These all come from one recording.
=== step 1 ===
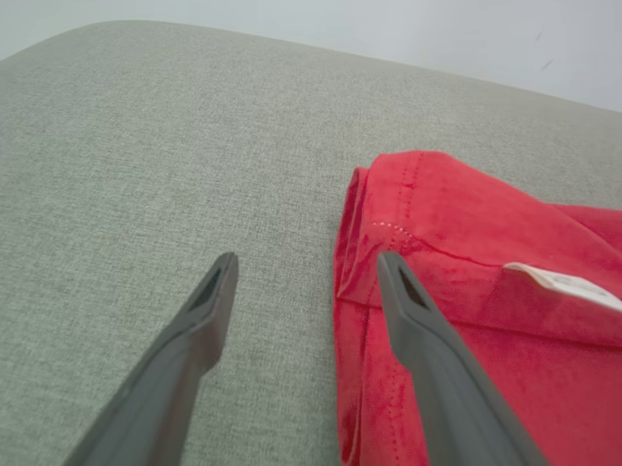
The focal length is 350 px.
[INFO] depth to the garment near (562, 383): 0.126 metres
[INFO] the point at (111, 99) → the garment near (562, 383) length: 0.278 metres
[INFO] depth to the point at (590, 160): 0.242 metres
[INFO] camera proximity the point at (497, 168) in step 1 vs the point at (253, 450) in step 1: The point at (253, 450) in step 1
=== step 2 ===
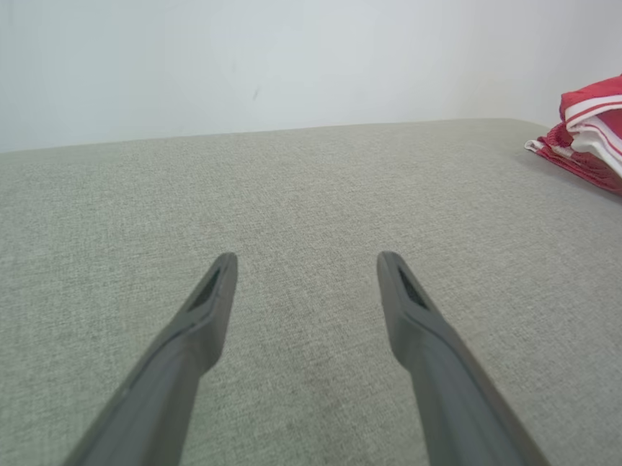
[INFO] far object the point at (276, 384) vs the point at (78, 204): The point at (78, 204)
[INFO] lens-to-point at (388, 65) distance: 0.577 metres
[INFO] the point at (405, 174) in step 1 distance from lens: 0.136 metres
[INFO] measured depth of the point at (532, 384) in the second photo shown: 0.156 metres
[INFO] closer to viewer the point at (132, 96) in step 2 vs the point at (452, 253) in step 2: The point at (452, 253) in step 2
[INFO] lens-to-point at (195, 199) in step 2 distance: 0.224 metres
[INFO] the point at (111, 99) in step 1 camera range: 0.221 metres
